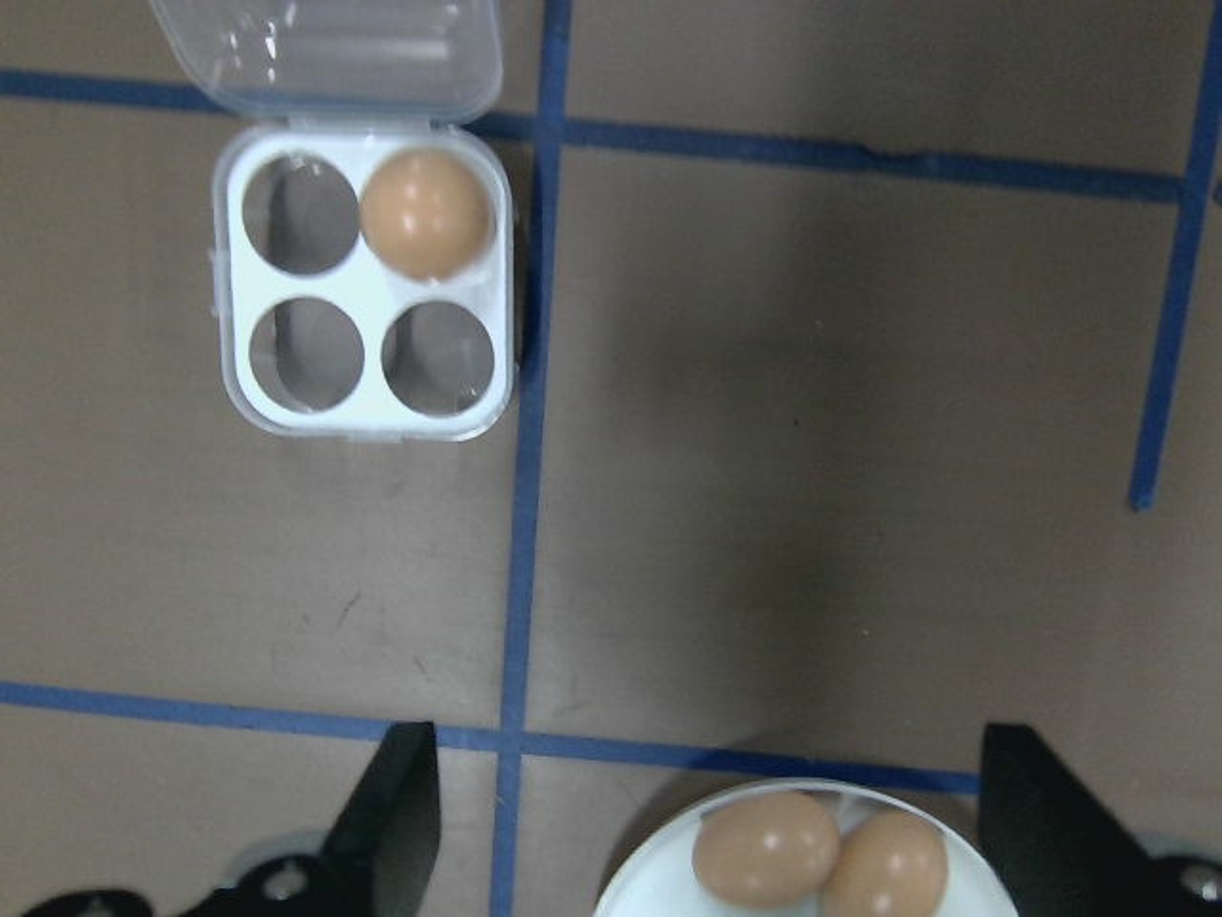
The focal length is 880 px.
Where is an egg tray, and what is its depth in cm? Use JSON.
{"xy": [260, 295], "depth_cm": 30.8}
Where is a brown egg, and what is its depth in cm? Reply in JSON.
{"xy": [766, 851], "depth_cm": 33.0}
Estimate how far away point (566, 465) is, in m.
0.34
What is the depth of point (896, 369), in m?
0.34
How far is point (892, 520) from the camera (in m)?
0.34
